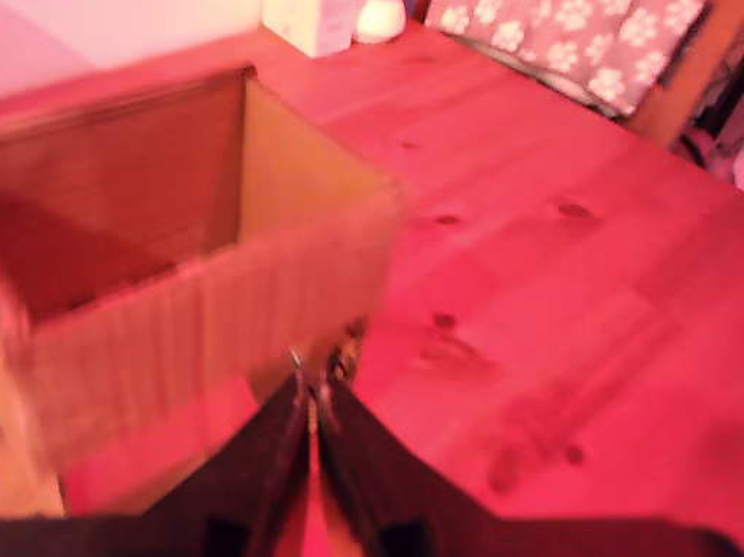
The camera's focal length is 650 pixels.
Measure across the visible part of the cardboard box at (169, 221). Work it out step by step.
Actual span ≈ 12.2 cm
Edges: (125, 97), (225, 379)
Apparent span = √((225 − 125)² + (379 − 97)²) = 299 px
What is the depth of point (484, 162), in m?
0.569
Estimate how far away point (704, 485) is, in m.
0.359
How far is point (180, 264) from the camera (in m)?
0.353
